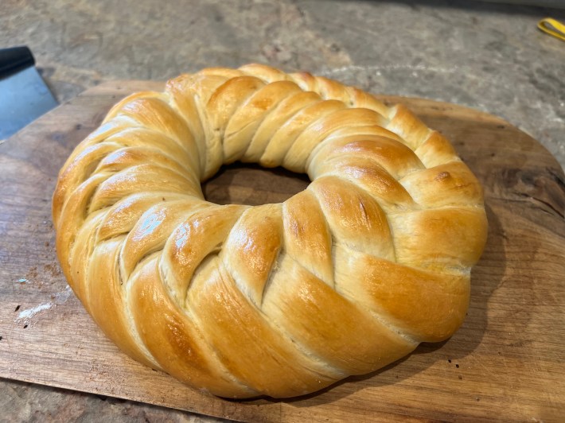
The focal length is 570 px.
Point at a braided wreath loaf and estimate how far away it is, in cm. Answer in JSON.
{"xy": [269, 255], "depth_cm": 37.2}
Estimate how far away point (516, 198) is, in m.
0.53
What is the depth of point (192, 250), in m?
0.38
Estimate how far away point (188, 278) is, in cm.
37.7
